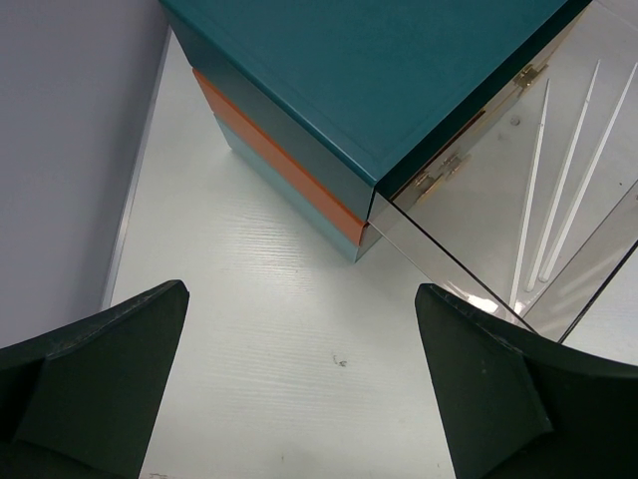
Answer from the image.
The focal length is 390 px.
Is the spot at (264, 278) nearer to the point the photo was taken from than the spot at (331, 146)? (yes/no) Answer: no
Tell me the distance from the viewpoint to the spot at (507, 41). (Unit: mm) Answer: 267
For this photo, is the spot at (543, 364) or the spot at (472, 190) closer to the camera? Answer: spot at (543, 364)
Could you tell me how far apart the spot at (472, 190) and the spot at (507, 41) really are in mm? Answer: 239
